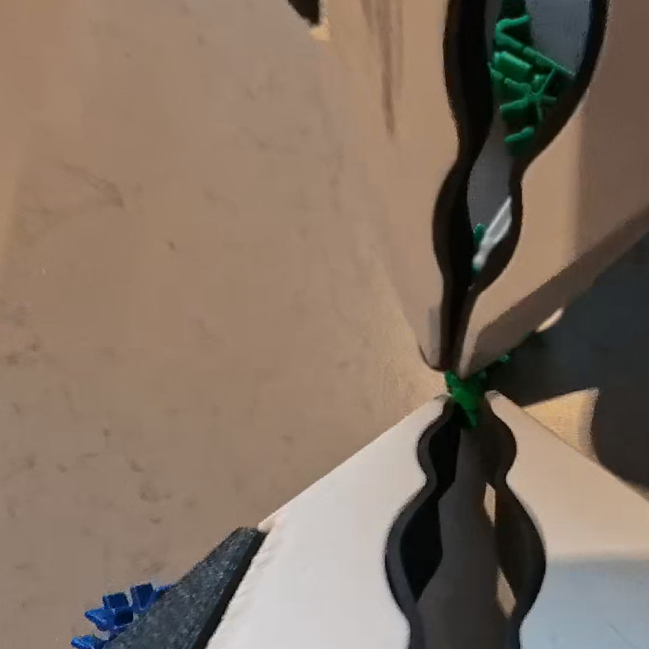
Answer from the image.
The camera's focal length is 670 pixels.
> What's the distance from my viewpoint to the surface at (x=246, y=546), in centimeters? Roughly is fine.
approximately 9 cm
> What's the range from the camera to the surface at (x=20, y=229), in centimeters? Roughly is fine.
approximately 21 cm
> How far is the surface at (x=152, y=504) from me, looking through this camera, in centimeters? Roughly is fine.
approximately 18 cm
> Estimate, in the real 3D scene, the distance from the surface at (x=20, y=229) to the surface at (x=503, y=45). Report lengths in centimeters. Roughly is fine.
approximately 14 cm
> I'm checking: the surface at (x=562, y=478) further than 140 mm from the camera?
no
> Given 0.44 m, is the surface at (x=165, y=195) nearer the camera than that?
yes
